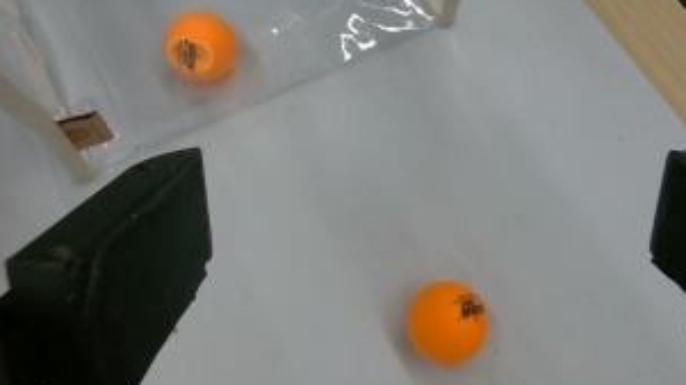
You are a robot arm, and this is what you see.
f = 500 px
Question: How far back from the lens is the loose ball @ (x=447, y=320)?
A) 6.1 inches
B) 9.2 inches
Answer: B) 9.2 inches

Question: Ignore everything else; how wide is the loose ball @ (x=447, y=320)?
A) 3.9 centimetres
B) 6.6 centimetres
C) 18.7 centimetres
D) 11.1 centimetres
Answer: A) 3.9 centimetres

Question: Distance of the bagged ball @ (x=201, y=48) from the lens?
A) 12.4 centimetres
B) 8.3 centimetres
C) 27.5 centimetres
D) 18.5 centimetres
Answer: C) 27.5 centimetres

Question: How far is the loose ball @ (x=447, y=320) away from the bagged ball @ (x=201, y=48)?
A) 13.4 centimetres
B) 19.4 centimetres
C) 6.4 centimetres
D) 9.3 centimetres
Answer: B) 19.4 centimetres

